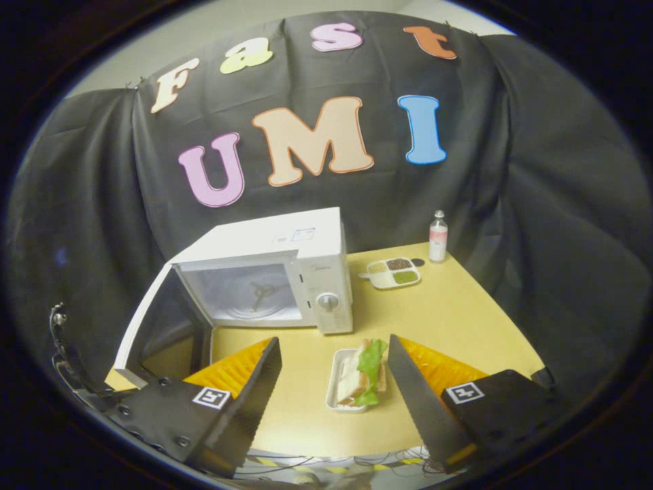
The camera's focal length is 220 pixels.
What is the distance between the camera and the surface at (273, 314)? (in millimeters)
524 mm.

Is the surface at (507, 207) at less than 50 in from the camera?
Yes.

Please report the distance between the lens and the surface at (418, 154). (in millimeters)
642 mm.

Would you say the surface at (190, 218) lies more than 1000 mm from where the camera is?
No.

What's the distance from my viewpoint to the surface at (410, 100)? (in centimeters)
53.5 cm.

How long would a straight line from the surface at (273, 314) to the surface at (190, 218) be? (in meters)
0.592 m.

